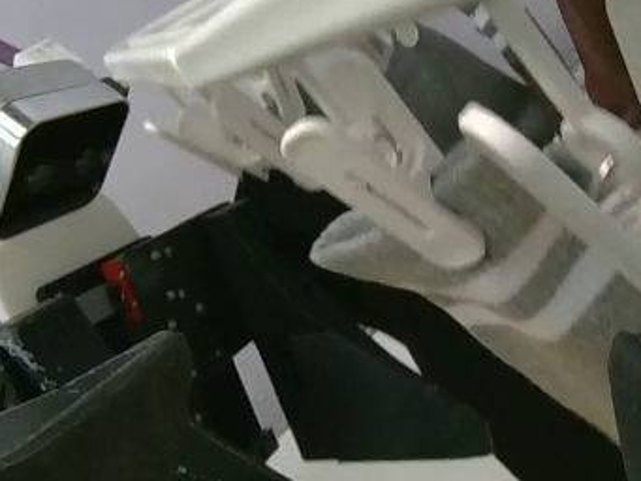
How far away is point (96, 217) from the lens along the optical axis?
24.2 centimetres

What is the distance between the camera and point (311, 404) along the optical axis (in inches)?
10.00

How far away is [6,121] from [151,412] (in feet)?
0.340

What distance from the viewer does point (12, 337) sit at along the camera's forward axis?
190 millimetres

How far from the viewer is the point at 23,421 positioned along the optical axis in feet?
0.335

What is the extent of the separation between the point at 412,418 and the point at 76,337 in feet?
0.327

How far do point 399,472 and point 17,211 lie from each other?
52.2cm

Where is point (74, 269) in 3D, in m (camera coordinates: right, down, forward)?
(-0.073, 0.009, 0.231)

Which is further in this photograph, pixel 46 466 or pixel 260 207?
pixel 260 207

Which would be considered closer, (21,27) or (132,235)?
(132,235)

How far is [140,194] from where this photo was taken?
29.66 inches

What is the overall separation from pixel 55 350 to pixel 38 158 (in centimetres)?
5.3

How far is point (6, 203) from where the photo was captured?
20.9 cm

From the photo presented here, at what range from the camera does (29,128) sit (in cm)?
19.8

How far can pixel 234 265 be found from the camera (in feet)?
0.851

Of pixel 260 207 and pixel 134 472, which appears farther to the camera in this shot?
pixel 260 207

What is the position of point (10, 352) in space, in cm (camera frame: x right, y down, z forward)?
(-7.6, 2.8, 19.2)

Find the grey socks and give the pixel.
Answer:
(551, 252)
